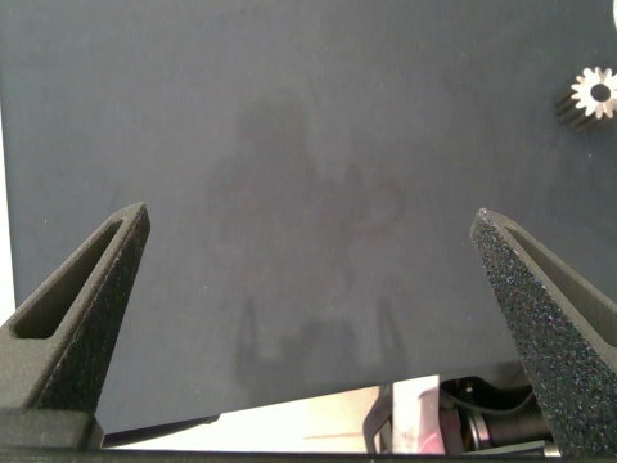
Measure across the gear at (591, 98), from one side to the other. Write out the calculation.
Real size ≈ 3.9 cm
Opposite edges: (573, 83), (613, 115)
Apparent size = √((613 - 573)² + (115 - 83)²) = 51 px
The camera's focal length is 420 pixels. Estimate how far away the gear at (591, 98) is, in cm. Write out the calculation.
Distance from the camera = focal length · real size / apparent size = 420 · 3.9 / 51 = 32.1 cm
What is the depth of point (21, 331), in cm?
7.8
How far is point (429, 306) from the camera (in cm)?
33.4
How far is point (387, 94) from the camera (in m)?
0.365
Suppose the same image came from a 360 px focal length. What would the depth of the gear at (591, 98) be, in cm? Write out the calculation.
Distance from the camera = focal length · real size / apparent size = 360 · 3.9 / 51 = 27.5 cm
